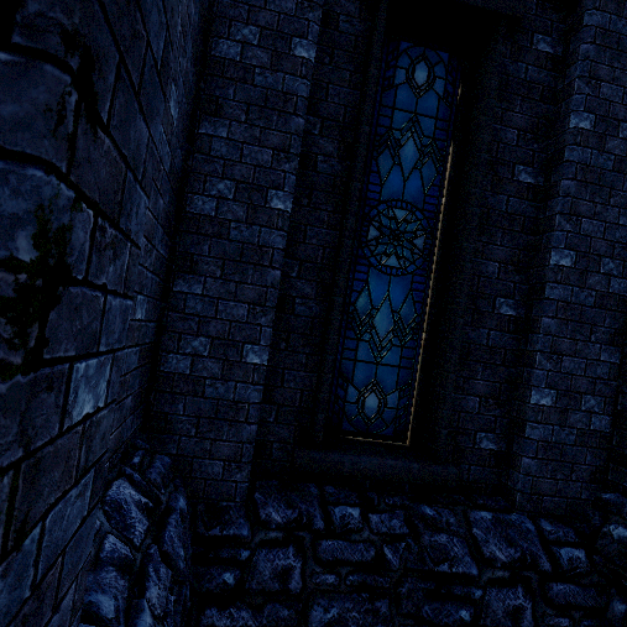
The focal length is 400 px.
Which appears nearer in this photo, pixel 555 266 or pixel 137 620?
pixel 137 620

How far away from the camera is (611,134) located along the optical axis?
15.2 feet

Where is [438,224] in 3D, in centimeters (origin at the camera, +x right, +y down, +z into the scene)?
(143, -103, 480)

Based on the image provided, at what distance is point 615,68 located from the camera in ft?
15.3

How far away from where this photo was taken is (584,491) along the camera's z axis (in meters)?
4.43

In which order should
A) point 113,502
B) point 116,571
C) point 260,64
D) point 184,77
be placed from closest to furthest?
point 116,571
point 113,502
point 184,77
point 260,64

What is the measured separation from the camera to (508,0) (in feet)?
14.9

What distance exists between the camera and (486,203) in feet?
15.1

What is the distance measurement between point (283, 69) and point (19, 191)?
3.83 metres

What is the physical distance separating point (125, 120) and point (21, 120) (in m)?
0.42

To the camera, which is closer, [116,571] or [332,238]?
[116,571]

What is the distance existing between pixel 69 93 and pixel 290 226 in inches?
135

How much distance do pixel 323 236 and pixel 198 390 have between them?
2.00 m

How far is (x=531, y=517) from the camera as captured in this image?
14.1 ft

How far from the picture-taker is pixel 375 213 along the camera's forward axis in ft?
15.2

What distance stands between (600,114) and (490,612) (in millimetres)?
5157

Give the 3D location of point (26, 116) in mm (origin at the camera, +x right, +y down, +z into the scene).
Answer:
(-505, -344, 665)

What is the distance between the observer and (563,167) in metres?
4.55

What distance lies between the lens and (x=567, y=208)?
448 cm

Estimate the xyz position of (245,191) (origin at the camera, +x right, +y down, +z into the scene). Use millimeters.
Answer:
(-658, -1150, 3733)

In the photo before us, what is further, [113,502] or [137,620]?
[113,502]

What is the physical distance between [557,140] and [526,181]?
54 centimetres

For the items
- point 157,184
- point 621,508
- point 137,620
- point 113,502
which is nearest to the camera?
point 137,620
